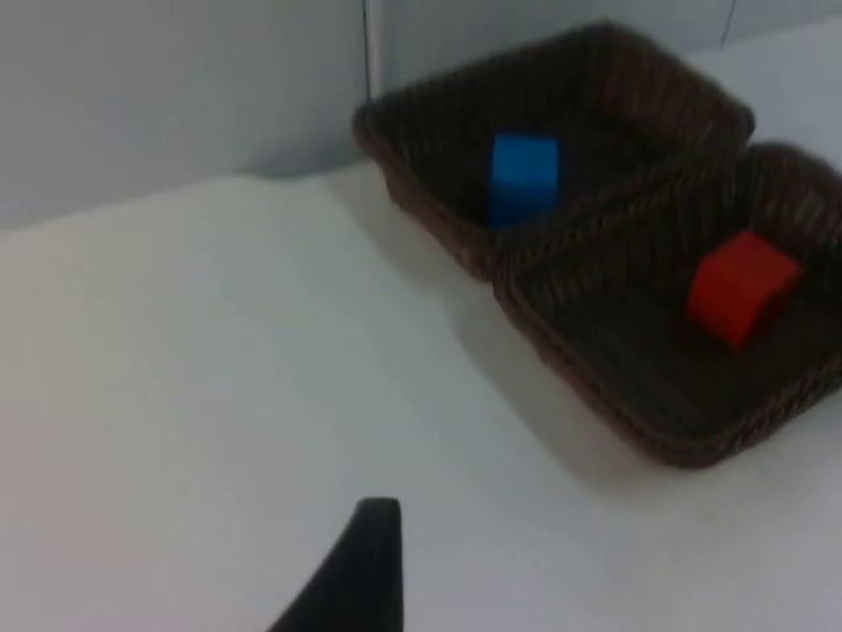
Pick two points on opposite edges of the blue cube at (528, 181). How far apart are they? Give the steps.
True size ~ 5.0 cm
Edge pixels: (490, 181), (558, 181)
Size in the image = 558 - 490 = 68 px
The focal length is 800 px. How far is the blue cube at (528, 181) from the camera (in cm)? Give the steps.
Distance = focal length * true size / size in the image = 800 * 5.0 / 68 = 58.8 cm
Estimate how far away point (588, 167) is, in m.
0.69
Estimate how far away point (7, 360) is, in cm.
56.4
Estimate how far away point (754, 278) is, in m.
0.54
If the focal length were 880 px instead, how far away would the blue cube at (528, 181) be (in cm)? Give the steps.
Distance = focal length * true size / size in the image = 880 * 5.0 / 68 = 64.7 cm
